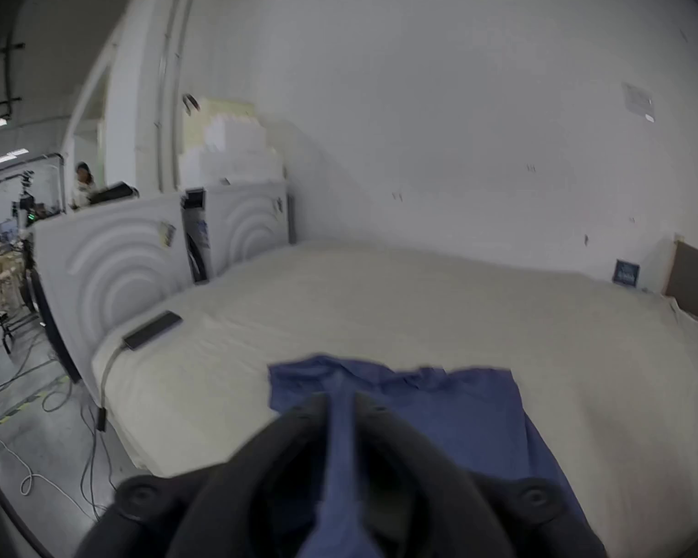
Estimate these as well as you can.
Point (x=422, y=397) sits 38.6 cm from the camera.
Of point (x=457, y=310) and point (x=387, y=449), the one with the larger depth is point (x=457, y=310).
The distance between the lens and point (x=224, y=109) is 107.3 cm.
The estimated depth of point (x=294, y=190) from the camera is 150.2 cm.
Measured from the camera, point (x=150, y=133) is 119.7 cm away.
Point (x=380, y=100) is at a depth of 111.3 cm.
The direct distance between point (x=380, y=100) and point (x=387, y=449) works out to 142.5 cm.
